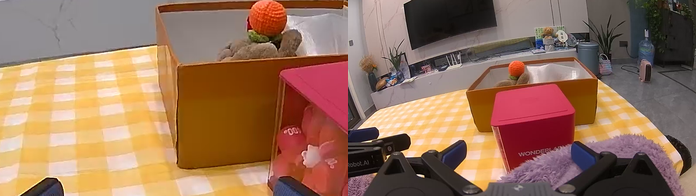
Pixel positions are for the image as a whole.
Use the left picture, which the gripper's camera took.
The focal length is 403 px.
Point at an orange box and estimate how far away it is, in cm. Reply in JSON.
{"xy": [223, 116], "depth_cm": 37.4}
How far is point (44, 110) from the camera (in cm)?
50.7
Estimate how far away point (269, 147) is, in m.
0.396
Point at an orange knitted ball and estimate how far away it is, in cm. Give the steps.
Location: (267, 17)
Endpoints: (249, 13), (286, 22)
Size in pixels = sqrt((286 - 249)**2 + (22 - 13)**2) = 38 px
True size ~ 4.1 cm
Depth = focal length * true size / size in pixels = 403 * 4.1 / 38 = 43.5 cm
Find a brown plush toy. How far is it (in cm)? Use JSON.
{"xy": [261, 47], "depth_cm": 38.3}
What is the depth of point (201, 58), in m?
0.561
